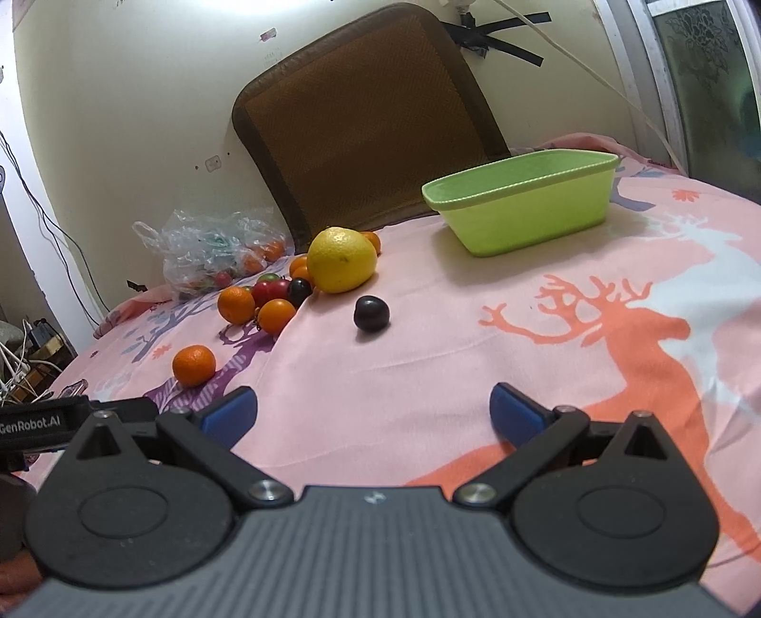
If both sat the same distance from one lamp, which of the dark plum @ (371, 313) or the large lemon @ (341, 259) would cast the smaller shadow?

the dark plum

Claim one says the large lemon @ (341, 259) is the smaller object; claim two says the dark plum @ (371, 313) is the smaller object. Which is wrong, claim two or claim one?

claim one

In standard image coordinates, is the x value of the green tub @ (523, 209) less than half the image width?

no

